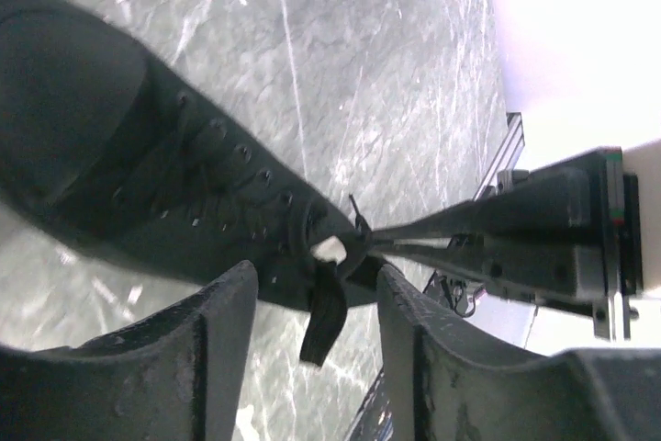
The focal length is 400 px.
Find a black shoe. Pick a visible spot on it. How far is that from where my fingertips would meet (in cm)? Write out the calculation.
Where the fingertips would meet: pixel (315, 269), depth ~ 14.9 cm
Black shoe: pixel (96, 142), depth ~ 14.4 cm
Forward = object depth - fingertip depth = 14.4 - 14.9 = -0.5 cm
Right of the fingertips ~ -8.0 cm
Down from the fingertips ~ -4.7 cm
Total distance = sqrt(forward**2 + right**2 + down**2) = sqrt((-0.5)**2 + (-8.0)**2 + (-4.7)**2) = 9.3 cm
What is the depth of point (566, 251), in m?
0.158
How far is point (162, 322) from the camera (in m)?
0.087
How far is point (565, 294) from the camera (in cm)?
15.9
